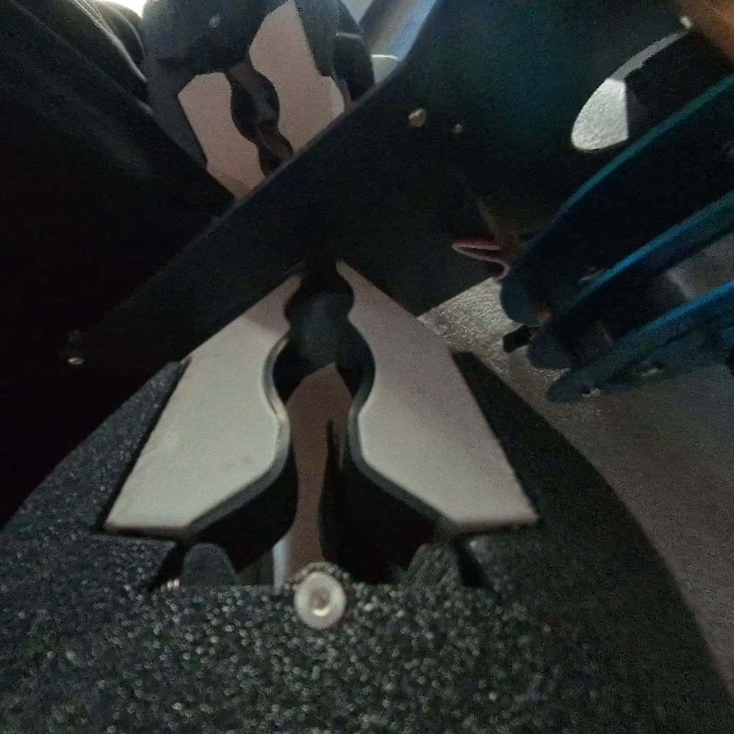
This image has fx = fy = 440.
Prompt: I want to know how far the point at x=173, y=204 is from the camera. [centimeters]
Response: 32.0 centimeters

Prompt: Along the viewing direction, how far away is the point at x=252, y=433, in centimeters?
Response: 7.8 centimeters

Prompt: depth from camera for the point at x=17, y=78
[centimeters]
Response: 21.0 centimeters

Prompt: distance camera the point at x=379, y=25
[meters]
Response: 1.633 meters

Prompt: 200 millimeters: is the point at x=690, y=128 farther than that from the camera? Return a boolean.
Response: false

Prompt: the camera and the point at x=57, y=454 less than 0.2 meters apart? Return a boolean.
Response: false

